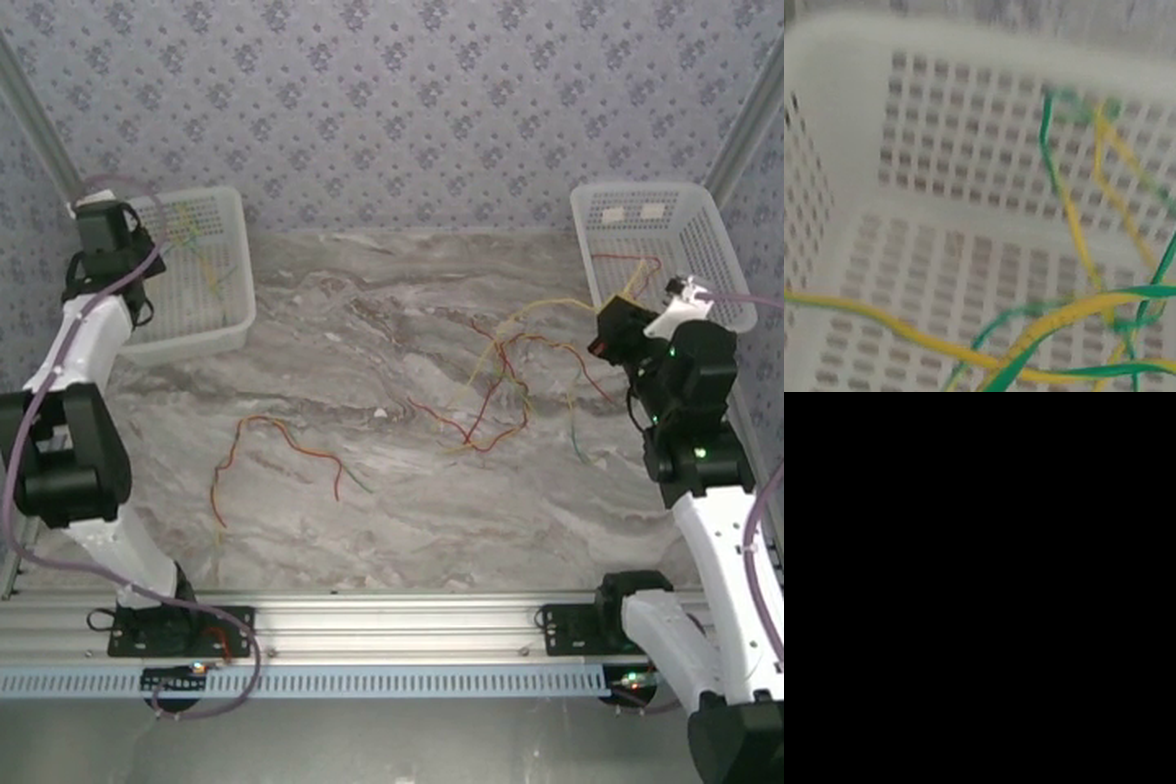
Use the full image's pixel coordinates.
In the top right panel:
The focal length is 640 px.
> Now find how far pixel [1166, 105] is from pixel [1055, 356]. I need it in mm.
133 mm
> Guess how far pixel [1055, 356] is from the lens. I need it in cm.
32.8 cm
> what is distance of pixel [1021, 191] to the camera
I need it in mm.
364 mm
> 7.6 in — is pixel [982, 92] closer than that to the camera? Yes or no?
no
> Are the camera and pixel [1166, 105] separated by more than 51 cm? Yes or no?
no
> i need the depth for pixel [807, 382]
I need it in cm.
29.5 cm
